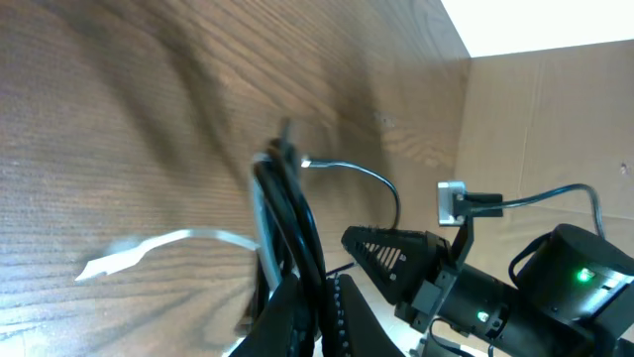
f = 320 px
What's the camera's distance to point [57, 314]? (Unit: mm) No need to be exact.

204mm

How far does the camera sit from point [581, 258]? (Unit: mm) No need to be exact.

229mm

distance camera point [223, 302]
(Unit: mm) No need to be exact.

312mm

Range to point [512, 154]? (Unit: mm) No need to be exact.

878mm

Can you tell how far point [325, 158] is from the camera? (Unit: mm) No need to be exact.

420mm

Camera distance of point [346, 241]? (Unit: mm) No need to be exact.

327mm

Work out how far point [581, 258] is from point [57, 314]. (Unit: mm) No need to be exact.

357mm

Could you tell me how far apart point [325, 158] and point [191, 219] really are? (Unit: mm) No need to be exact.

197mm

